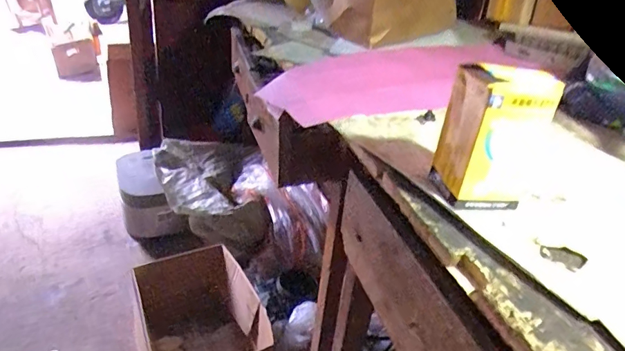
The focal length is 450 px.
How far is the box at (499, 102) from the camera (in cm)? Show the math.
Endpoints: (514, 66), (476, 203)
Physical span ≈ 13.2 cm
Apparent span = √((514 - 476)² + (203 - 66)²) = 142 px
Depth = focal length × physical span / apparent span = 450 × 13.2 / 142 = 41.8 cm
